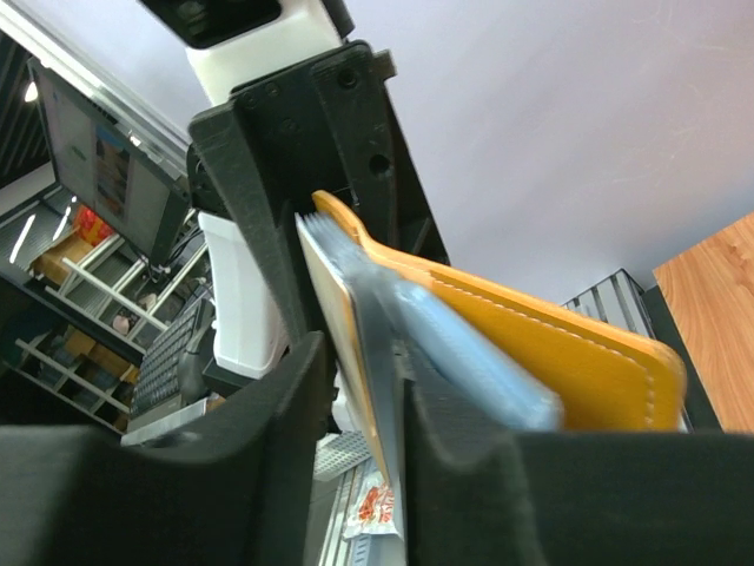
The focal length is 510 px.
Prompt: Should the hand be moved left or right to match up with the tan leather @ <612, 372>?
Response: right

